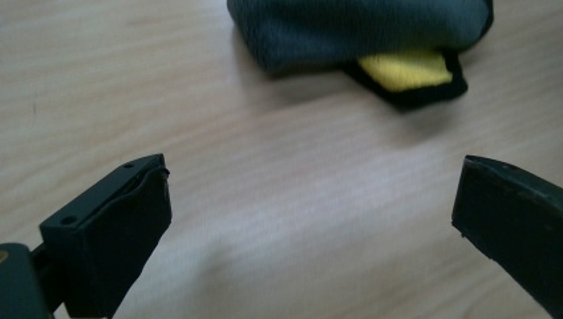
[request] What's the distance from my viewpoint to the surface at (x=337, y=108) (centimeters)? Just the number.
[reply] 15.6
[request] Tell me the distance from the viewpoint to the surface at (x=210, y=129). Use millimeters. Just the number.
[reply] 151
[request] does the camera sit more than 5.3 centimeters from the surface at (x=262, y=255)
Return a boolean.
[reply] True
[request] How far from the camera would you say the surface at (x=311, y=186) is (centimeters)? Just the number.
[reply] 13.4
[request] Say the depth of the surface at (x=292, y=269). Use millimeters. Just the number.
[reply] 116
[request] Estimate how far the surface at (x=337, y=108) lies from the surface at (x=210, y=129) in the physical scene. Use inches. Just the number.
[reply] 2.7
